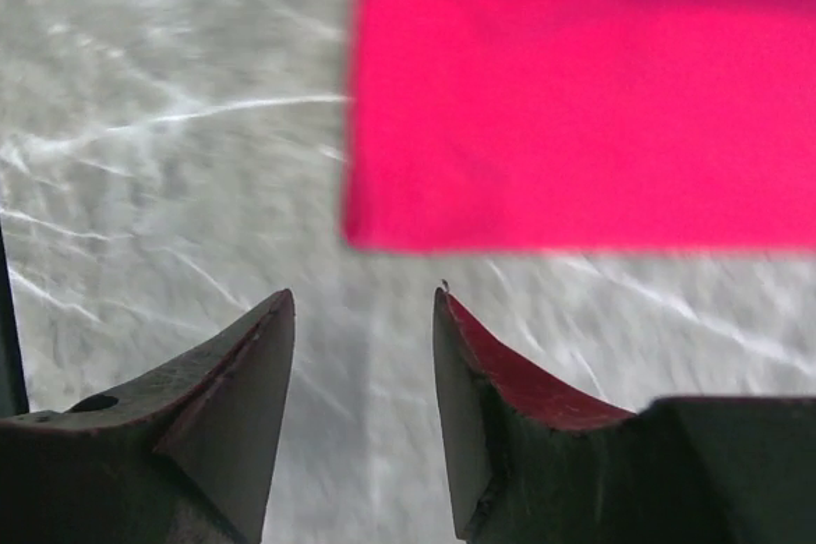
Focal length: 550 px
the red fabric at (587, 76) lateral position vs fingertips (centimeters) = right 8
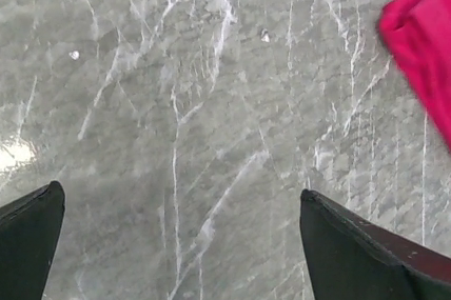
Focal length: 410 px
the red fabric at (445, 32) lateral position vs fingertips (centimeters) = right 28
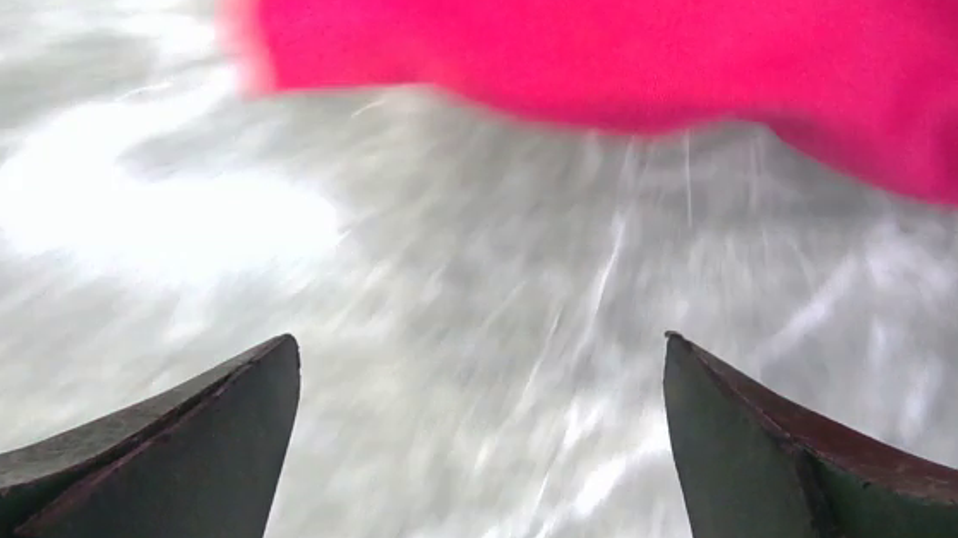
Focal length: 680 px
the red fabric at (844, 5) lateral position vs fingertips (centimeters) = right 9
